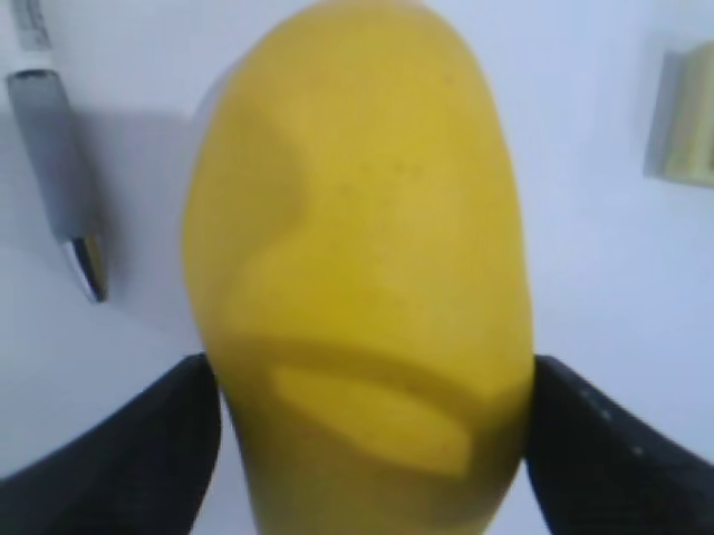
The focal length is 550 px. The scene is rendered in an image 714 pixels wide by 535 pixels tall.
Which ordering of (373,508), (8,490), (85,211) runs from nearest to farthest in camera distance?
(8,490) < (373,508) < (85,211)

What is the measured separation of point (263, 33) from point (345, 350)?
0.278 ft

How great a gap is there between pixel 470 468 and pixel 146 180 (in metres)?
0.098

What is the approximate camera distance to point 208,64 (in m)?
0.132

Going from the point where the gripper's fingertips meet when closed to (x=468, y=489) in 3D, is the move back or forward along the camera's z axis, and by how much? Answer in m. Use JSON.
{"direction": "back", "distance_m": 0.027}

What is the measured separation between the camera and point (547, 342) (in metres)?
0.139

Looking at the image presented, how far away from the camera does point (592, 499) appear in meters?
0.088

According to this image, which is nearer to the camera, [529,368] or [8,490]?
[8,490]

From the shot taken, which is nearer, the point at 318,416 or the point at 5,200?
the point at 318,416

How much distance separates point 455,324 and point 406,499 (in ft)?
0.101

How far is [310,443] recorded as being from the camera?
8.8 cm

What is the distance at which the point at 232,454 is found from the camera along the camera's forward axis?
141 millimetres

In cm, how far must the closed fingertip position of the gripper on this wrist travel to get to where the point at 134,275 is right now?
6.6

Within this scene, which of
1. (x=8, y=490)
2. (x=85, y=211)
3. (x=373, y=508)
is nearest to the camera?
(x=8, y=490)

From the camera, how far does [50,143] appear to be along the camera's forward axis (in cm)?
12.6

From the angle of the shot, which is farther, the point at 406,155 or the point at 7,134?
the point at 7,134

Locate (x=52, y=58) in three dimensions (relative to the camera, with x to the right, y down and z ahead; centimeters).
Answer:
(-7.2, -4.5, 13.1)

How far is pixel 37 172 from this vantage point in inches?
5.06

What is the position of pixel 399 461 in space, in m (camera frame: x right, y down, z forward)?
(0.007, 0.034, 0.088)

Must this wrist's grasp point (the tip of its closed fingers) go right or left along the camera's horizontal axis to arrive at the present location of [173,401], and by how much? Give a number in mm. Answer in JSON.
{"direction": "left", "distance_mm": 35}

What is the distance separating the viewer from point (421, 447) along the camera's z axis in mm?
87

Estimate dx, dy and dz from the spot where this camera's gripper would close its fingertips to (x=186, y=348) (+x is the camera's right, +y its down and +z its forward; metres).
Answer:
(-0.046, -0.010, 0.018)

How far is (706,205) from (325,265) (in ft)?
0.355

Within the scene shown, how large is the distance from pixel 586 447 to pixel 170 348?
0.097m

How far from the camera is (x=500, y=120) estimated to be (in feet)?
0.437

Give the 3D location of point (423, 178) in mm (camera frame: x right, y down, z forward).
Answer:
(10, -10, 82)
